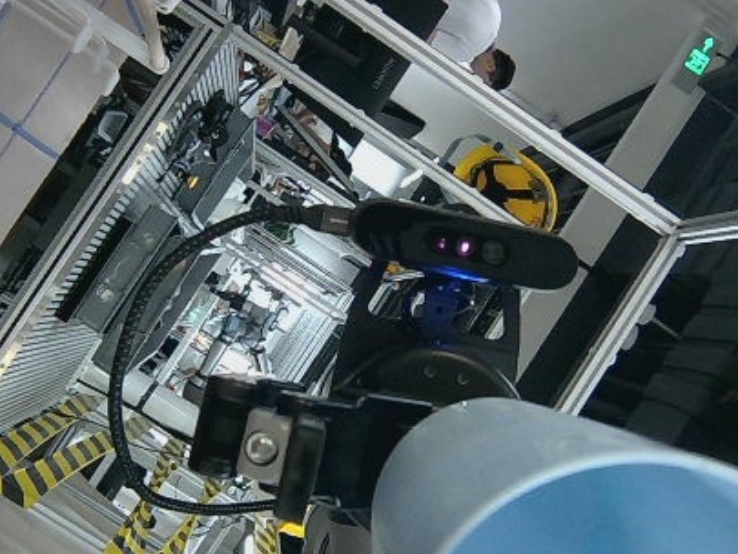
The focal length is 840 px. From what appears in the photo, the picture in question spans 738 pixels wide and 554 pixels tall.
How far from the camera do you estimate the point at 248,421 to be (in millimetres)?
225

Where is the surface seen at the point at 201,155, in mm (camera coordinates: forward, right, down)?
(2253, -448, -324)

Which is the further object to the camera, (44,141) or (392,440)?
(44,141)

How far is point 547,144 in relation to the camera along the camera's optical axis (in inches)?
54.25

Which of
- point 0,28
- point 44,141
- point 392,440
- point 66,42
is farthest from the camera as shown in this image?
point 44,141

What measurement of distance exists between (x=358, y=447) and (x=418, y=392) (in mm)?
61

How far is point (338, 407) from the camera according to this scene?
9.33 inches

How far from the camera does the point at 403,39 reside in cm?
135.6

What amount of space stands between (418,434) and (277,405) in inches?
2.84

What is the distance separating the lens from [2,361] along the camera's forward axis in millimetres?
1763

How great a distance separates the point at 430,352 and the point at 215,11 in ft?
5.828

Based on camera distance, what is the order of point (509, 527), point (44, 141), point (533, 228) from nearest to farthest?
point (509, 527) < point (533, 228) < point (44, 141)

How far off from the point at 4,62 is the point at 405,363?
2.663 ft

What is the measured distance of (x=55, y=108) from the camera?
3.860 feet

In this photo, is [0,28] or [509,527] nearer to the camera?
[509,527]

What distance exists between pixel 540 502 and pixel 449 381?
87 millimetres

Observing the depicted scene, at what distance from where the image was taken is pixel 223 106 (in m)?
2.263

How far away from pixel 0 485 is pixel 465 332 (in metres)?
1.777

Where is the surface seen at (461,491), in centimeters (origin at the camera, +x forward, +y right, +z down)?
(14.1, 1.6, 3.6)

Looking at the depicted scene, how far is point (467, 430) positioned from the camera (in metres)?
0.170

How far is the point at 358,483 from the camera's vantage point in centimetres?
23.9

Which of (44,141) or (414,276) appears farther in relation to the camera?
(44,141)

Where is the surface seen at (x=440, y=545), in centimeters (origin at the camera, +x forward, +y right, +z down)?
(13.0, 1.1, 4.2)
